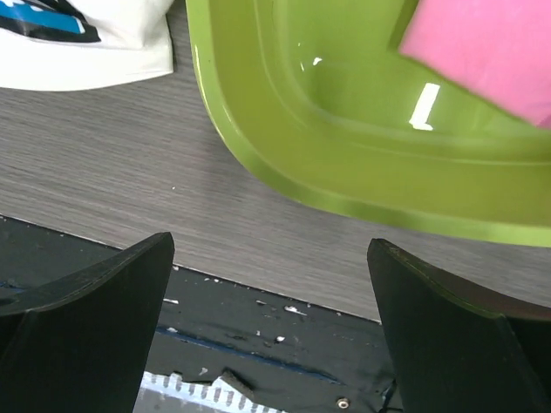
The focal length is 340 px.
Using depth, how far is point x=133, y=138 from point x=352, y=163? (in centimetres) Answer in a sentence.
I get 14.0 cm.
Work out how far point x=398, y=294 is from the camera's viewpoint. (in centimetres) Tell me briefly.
Close to 11.5 cm.
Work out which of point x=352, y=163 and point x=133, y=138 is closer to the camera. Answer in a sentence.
Point x=352, y=163 is in front.
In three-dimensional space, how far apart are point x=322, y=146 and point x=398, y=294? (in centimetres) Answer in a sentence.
I'd say 9.5 cm.
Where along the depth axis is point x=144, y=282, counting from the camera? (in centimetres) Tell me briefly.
Roughly 12.0 cm.
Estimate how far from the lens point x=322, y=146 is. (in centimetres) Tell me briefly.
Maybe 18.5 cm.
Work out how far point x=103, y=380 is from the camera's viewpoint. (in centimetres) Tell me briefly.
Looks like 9.2 cm.
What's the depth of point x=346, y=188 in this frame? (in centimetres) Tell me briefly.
Somewhere near 14.6 cm.
